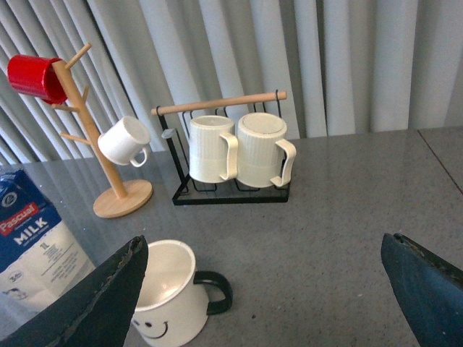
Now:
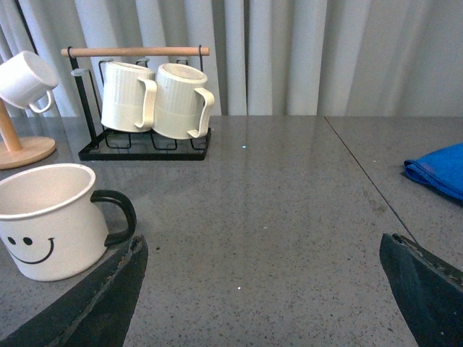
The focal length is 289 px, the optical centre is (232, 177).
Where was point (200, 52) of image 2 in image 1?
[277, 97]
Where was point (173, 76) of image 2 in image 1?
[254, 133]
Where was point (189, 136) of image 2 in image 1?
[272, 184]
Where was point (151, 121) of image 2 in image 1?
[235, 172]
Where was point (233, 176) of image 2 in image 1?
[319, 224]
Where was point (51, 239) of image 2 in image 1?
[165, 323]
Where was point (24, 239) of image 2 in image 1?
[146, 323]
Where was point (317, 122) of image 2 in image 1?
[410, 140]
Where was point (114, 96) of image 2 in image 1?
[200, 153]
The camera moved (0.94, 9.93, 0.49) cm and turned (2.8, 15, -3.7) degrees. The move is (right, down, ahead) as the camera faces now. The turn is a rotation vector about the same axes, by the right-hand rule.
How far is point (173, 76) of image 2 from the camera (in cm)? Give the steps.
Same point in image 1: (254, 133)
Lens distortion: small
Without the rotation = (254, 133) rotated by (-2.8, -15, 3.7) degrees = (180, 146)
Shift in y = 146 - 76 = 70 px
Pixels from centre = 146 - 177 = -31 px
Depth = (focal length * move down - pixels from centre * move ahead) / shift = (289 * 9.93 - (-31) * 0.49) / 70 = (2869.77 - (-15.19)) / 70 = 2884.96 / 70 = 41.2 cm
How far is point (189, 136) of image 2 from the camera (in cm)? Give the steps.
Same point in image 1: (272, 184)
Lens distortion: small
Without the rotation = (272, 184) rotated by (-2.8, -15, 3.7) degrees = (195, 198)
Shift in y = 198 - 136 = 62 px
Pixels from centre = 198 - 177 = 21 px
Depth = (focal length * move down - pixels from centre * move ahead) / shift = (289 * 9.93 - 21 * 0.49) / 62 = (2869.77 - 10.29) / 62 = 2859.48 / 62 = 46.1 cm
